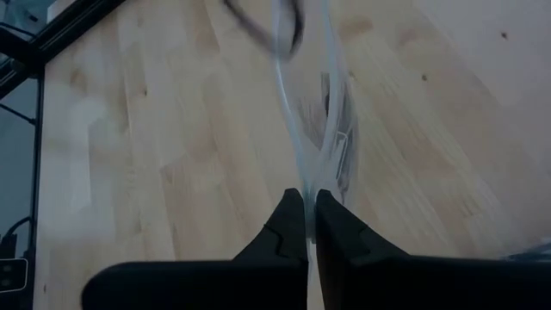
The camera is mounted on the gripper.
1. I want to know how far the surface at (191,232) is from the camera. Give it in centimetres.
31.0 cm
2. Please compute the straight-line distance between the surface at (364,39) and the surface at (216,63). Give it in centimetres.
19.0 cm
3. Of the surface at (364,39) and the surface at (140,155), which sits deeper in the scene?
the surface at (140,155)
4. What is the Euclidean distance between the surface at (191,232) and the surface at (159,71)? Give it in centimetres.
24.9 cm
